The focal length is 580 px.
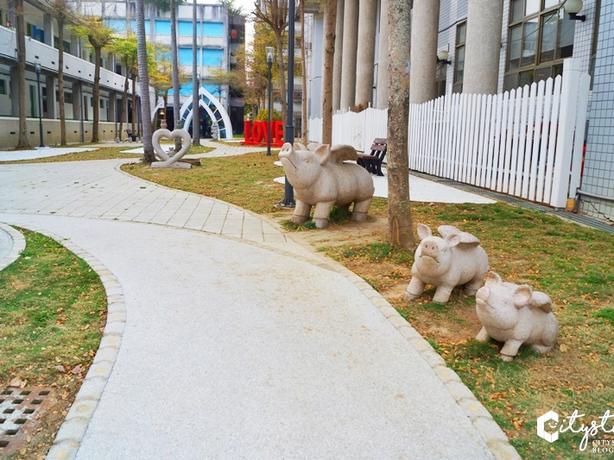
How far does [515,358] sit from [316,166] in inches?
183

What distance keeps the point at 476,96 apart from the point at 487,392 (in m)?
10.4

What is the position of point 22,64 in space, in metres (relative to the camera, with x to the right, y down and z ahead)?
(-12.45, -7.27, 25.63)

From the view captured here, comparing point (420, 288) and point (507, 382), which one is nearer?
point (507, 382)

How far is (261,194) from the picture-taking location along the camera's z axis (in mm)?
12020

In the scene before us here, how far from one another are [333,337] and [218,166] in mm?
15153

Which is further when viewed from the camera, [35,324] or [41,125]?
[41,125]

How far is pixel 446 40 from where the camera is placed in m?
22.2

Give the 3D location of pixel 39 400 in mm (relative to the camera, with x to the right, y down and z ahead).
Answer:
(-1553, 988, 3391)

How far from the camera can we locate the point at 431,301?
5144 mm

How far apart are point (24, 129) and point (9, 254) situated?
2323 centimetres

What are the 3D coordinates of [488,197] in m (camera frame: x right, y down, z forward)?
(3.57, -0.65, 11.32)

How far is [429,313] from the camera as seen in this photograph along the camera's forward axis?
490 cm

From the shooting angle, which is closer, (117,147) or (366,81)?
(366,81)

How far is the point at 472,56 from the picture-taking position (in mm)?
13935

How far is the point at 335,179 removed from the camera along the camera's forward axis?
8.26 metres

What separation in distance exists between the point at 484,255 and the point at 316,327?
5.85 ft

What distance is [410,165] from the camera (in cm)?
1685

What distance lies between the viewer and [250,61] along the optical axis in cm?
4950

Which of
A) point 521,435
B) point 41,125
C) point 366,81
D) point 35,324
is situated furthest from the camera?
point 41,125

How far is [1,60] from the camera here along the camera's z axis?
28.9 m

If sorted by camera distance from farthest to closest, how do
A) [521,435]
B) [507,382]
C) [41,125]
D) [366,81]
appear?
[41,125]
[366,81]
[507,382]
[521,435]

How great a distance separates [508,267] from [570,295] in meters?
0.96
